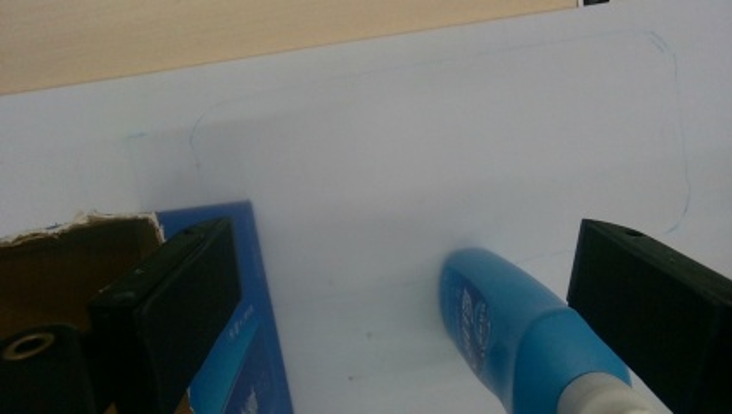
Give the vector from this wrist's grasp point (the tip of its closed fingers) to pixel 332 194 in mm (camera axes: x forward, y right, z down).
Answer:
(215, -39, -19)

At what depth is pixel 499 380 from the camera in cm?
20.4

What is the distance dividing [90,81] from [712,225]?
57.9 cm

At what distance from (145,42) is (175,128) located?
0.077 meters

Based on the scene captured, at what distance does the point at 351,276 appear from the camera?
333 millimetres

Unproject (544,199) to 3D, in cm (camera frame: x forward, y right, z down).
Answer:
(34.1, 16.3, -0.8)

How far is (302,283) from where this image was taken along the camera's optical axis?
1.082 feet

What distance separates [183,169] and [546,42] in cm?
34.0

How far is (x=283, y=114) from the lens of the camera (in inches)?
12.73

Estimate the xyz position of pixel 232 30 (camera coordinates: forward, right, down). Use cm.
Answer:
(31.9, -11.5, -15.2)

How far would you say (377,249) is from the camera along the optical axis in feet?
1.092

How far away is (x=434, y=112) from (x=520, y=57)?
0.307 ft

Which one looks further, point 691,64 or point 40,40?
point 691,64

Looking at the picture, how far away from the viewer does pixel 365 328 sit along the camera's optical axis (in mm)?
335

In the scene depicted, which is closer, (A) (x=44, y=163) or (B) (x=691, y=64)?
(A) (x=44, y=163)

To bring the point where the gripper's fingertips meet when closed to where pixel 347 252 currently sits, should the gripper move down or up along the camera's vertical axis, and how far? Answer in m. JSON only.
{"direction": "down", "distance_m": 0.032}

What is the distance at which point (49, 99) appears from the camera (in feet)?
1.021

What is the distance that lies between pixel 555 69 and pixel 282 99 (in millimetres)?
246

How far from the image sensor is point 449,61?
331 mm

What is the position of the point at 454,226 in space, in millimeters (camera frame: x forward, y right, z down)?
(336, 79, 17)

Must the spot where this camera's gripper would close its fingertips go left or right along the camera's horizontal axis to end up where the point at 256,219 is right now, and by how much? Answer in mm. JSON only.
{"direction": "left", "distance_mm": 105}

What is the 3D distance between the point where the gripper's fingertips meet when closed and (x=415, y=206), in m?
0.223

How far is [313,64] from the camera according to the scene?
0.323 m

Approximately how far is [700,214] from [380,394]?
13.66 inches
